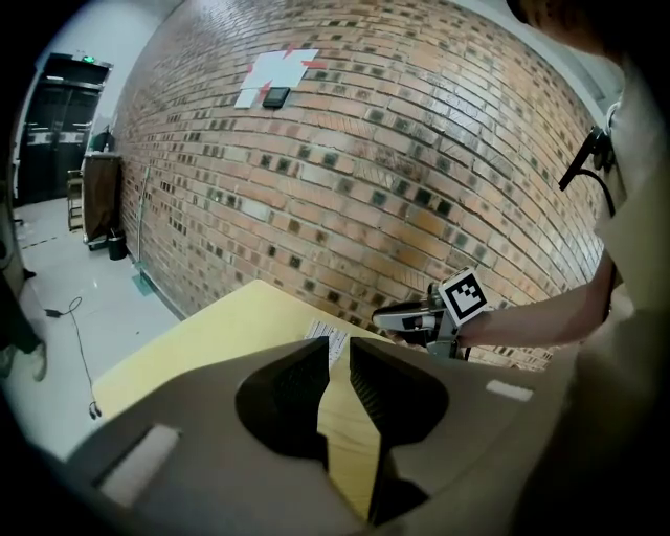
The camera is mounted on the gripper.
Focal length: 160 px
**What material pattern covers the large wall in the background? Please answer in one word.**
Brick

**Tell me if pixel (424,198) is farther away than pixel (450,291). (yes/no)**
yes

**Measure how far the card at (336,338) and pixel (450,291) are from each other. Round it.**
10 in

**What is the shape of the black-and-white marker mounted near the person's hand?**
It is square.

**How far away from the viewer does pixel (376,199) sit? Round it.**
17 in

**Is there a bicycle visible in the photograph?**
No, there is not.

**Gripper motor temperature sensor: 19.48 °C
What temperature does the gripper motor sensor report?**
The gripper motor sensor reports a temperature of 19.48 °C.

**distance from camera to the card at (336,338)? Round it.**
13 in

